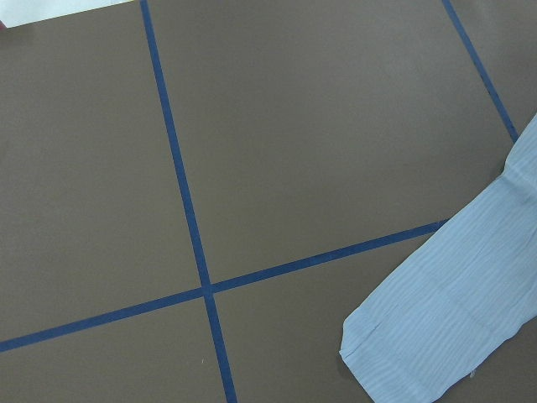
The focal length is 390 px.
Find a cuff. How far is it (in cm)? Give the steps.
Location: (382, 355)
Opposite edges: (360, 382), (395, 355)
Size in pixels = sqrt((395 - 360)^2 + (382 - 355)^2) = 44 px
Physical size: about 4.5 cm
Depth = focal length * physical size / size in pixels = 390 * 4.5 / 44 = 39.9 cm
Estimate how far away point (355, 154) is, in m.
0.468
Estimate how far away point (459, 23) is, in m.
0.527
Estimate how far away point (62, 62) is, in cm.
50.3
